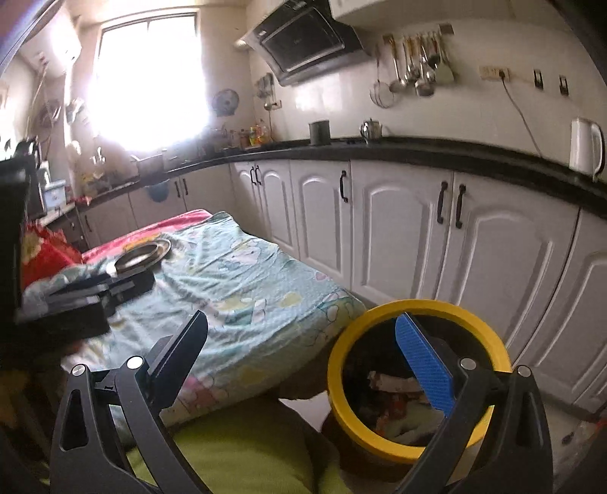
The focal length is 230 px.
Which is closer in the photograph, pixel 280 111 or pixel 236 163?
pixel 236 163

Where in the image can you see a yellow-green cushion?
(242,448)

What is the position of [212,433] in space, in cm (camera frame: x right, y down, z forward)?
(-9.7, 19.9, 17.8)

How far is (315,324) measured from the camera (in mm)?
294

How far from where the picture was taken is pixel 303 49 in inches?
45.72

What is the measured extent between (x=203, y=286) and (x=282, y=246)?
112.1 centimetres

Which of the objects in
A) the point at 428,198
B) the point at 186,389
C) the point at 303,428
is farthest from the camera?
the point at 428,198

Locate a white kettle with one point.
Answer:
(585, 146)

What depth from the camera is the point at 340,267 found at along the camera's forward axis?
1.084 metres

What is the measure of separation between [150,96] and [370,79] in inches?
77.59

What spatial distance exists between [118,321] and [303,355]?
0.318 m

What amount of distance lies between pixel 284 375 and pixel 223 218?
584 mm

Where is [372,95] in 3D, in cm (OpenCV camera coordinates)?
(41.3, -89.9, 110.3)

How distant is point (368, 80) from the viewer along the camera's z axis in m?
1.096

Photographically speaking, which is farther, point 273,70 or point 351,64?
point 273,70

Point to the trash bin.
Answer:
(417, 384)

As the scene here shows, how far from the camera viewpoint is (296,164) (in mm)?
1071

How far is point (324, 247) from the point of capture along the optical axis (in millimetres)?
1133

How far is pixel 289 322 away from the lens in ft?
0.961

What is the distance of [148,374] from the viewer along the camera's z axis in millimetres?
62
